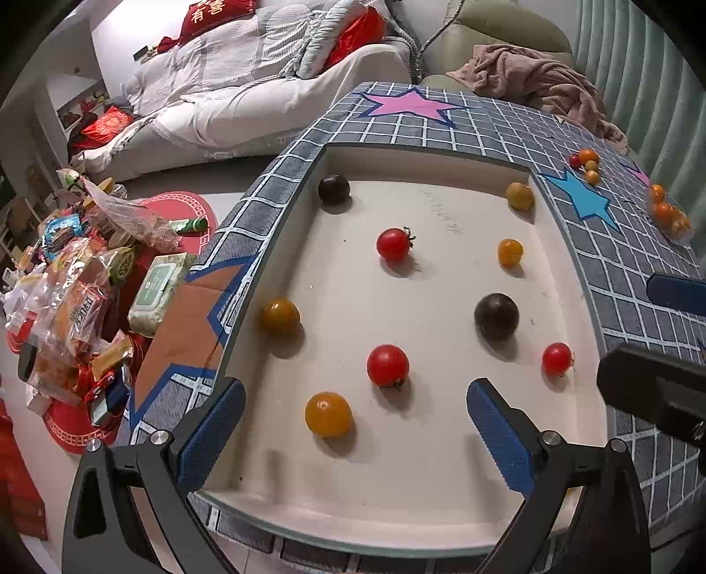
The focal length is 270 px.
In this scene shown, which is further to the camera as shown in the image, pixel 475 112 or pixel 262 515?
pixel 475 112

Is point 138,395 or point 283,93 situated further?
point 283,93

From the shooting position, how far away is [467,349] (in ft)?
0.491

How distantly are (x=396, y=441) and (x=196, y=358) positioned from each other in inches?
5.31

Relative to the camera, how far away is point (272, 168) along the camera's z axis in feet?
0.871

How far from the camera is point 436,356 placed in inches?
5.87

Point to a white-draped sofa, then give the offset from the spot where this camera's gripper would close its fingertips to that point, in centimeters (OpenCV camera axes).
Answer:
(247,88), offset (-49.4, -100.6, 75.6)

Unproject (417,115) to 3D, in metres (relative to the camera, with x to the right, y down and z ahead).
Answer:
(0.099, -0.301, 0.355)

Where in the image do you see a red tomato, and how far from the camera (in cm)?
[387, 365], 13.1 cm

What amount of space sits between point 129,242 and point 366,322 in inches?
23.65

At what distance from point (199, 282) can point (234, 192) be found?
122.1 centimetres

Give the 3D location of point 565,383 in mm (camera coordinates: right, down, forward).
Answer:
(135, 52, 131)

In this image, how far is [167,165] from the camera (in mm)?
1199

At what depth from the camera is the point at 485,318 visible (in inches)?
5.45

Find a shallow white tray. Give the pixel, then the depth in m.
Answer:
(397,508), 0.106 m

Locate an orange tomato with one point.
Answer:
(329, 414)

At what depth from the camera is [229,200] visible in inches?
45.35

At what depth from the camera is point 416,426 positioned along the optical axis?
0.129m

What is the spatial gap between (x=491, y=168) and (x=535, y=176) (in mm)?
46

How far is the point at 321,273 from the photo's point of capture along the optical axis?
0.185 m

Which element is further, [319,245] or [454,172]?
[454,172]
